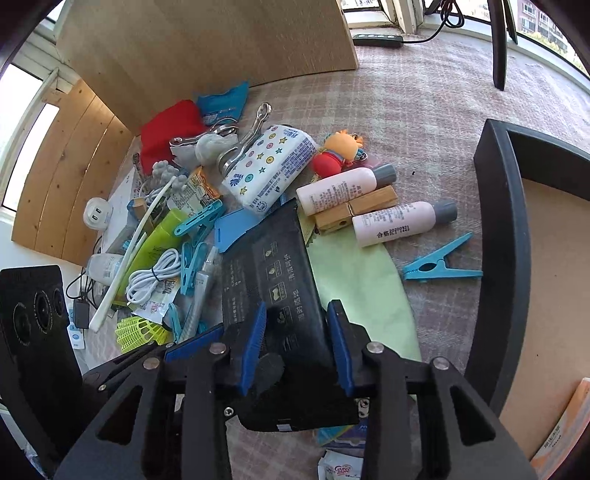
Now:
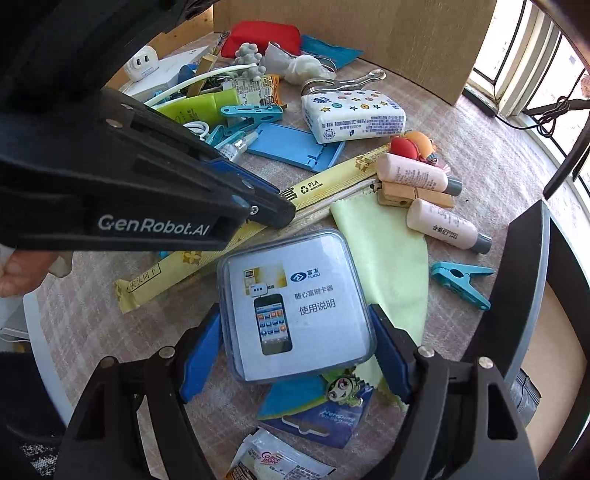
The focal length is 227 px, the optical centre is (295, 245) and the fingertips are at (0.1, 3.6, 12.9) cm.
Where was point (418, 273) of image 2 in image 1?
[389, 286]
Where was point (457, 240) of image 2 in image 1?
[413, 230]
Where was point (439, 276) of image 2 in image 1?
[411, 279]
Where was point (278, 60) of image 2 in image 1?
[187, 154]
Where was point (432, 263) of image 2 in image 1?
[402, 266]
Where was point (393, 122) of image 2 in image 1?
[302, 150]
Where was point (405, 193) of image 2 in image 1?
[340, 214]
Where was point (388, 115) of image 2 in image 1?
[293, 149]
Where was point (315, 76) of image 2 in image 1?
[221, 150]
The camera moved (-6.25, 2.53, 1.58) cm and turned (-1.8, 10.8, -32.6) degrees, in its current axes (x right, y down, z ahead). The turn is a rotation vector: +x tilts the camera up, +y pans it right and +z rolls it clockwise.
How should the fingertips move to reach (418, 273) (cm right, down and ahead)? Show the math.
Same point in image 1: (389, 286)
Lens distortion: too large to triangulate
Estimated depth ≈ 12.6 cm
Right of the camera ≈ 7.6 cm
Down from the camera ≈ 1.7 cm
From the fingertips = (right, down, depth) - fingertips = (7.6, 1.7, 12.6) - (0.1, 3.6, 12.9) = (7.5, -1.9, -0.3) cm
Would the fingertips close on that exact spot? no
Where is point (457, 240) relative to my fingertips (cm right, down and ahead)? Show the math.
Same point in image 1: (413, 230)
Lens distortion: too large to triangulate
Estimated depth ≈ 12.1 cm
Right of the camera ≈ 10.6 cm
Down from the camera ≈ -0.3 cm
From the fingertips = (right, down, depth) - fingertips = (10.6, -0.3, 12.1) - (0.1, 3.6, 12.9) = (10.5, -3.9, -0.8) cm
Would the fingertips close on that exact spot? no
